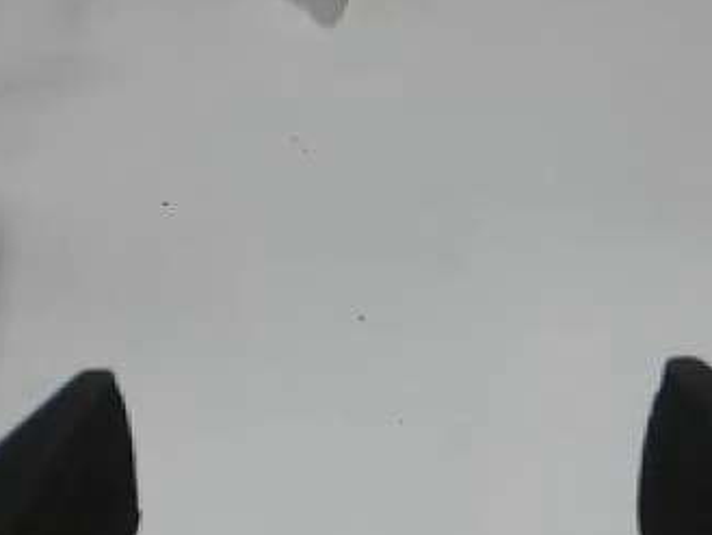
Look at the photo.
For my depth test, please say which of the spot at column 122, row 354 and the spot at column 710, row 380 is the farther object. The farther one is the spot at column 122, row 354.
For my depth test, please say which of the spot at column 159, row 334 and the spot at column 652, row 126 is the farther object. The farther one is the spot at column 652, row 126.
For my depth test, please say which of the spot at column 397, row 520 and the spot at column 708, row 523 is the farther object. The farther one is the spot at column 397, row 520.
